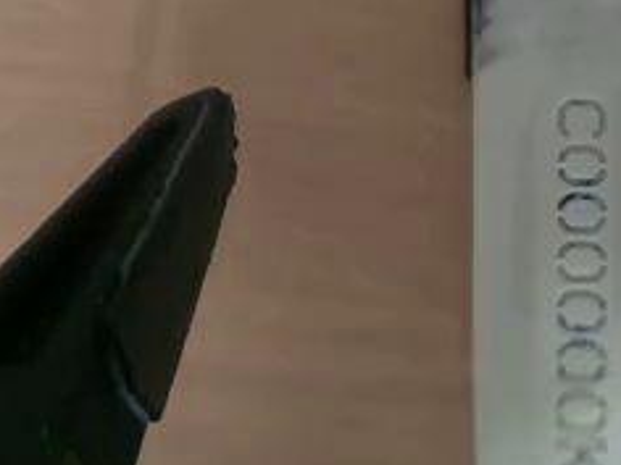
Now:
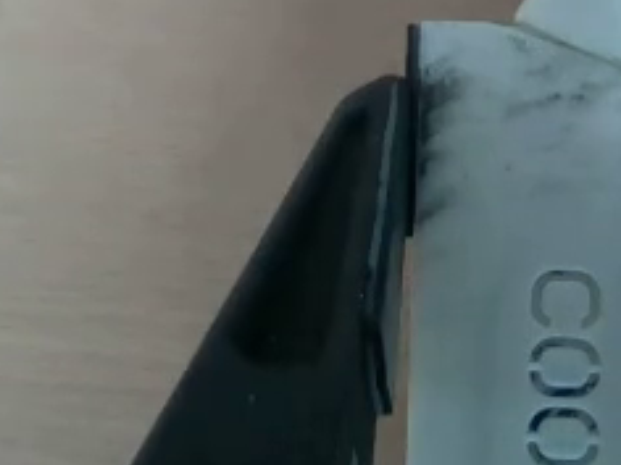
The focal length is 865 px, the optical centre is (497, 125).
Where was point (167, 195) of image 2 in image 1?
out of view
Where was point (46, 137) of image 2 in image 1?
out of view
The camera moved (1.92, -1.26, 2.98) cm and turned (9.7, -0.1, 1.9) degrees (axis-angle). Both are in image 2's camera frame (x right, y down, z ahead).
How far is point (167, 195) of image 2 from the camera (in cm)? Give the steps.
Same point in image 1: out of view, so can't triangulate
Estimated depth ≈ 18.2 cm
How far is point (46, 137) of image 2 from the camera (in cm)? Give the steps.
Same point in image 1: out of view, so can't triangulate
Estimated depth ≈ 18.8 cm
